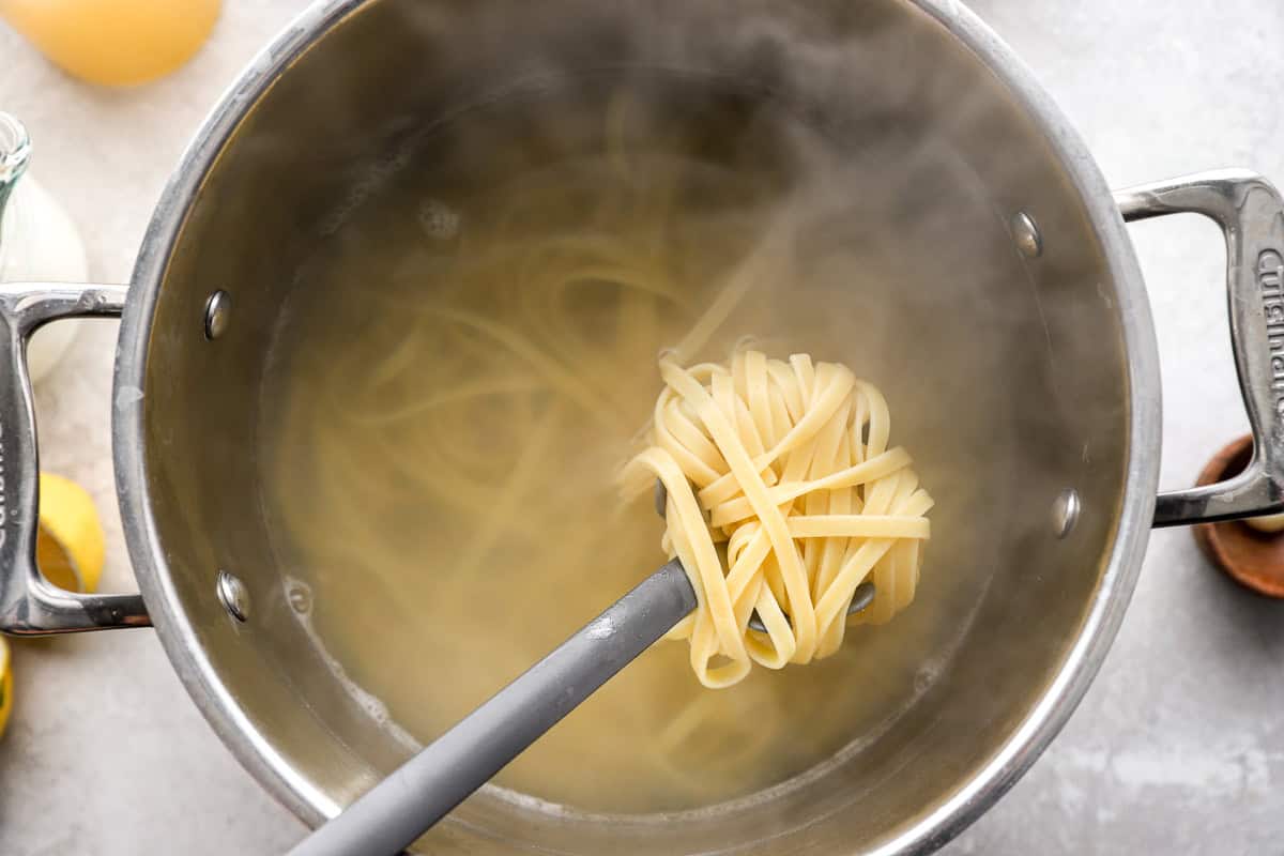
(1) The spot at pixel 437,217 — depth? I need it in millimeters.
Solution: About 527 millimetres
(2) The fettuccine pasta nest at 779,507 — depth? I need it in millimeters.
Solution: About 470 millimetres
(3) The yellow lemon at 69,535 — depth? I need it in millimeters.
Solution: About 506 millimetres
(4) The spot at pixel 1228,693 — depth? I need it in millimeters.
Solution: About 534 millimetres
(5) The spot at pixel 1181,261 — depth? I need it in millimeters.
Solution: About 539 millimetres
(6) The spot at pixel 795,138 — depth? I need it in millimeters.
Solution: About 524 millimetres
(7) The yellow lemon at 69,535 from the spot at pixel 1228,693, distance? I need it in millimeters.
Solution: About 368 millimetres
